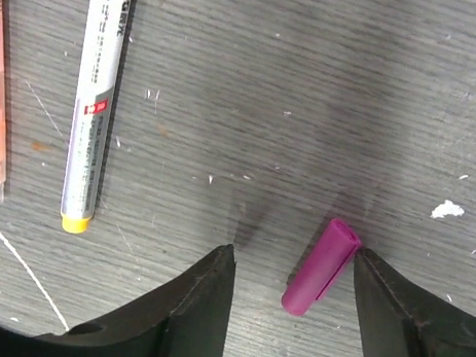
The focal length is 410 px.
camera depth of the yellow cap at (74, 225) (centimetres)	15
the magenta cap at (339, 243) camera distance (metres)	0.14
